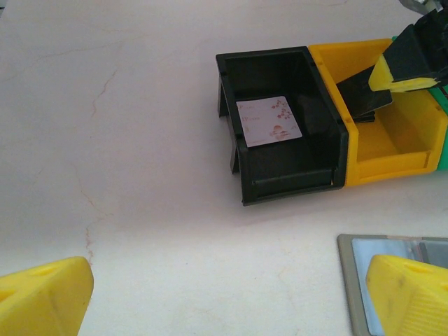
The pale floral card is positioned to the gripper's right.
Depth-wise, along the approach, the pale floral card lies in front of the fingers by 29.9 cm.
